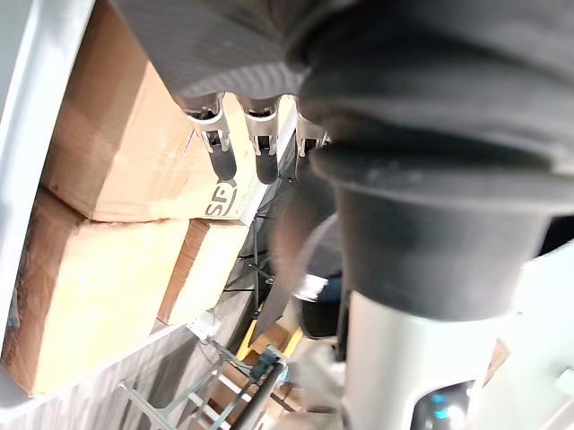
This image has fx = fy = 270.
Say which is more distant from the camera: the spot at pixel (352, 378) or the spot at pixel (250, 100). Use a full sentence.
Between the spot at pixel (352, 378) and the spot at pixel (250, 100), the more distant from the lens is the spot at pixel (250, 100).
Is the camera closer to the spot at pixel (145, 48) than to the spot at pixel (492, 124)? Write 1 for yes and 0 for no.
0
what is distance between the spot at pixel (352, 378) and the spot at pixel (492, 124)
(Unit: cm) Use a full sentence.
The actual distance between the spot at pixel (352, 378) and the spot at pixel (492, 124) is close to 7.4 centimetres.
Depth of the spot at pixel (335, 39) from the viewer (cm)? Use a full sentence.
The camera is separated from the spot at pixel (335, 39) by 5.1 centimetres.
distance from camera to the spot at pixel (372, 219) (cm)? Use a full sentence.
The distance from the camera to the spot at pixel (372, 219) is 6.1 centimetres.
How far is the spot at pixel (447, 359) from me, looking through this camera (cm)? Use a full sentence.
The distance between the lens and the spot at pixel (447, 359) is 6.6 centimetres.
